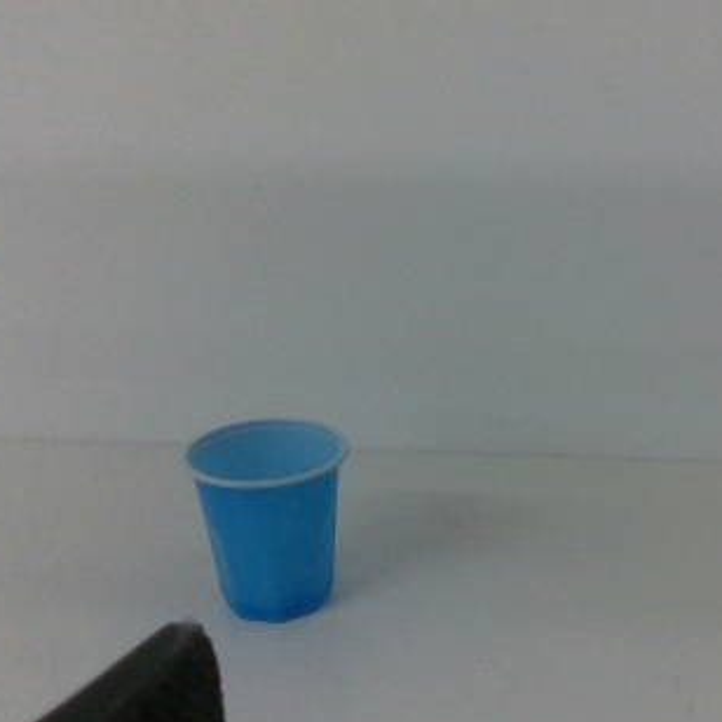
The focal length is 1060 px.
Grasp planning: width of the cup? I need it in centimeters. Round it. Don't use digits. Six centimetres
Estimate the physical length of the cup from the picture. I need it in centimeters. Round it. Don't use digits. Nine centimetres
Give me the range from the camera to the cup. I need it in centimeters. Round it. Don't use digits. Fifty-one centimetres
